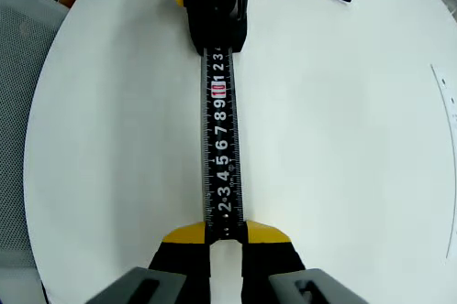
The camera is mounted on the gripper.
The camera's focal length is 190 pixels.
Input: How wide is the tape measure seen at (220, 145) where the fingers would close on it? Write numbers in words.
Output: Two centimetres.
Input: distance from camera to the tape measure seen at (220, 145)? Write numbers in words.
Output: Twelve centimetres.
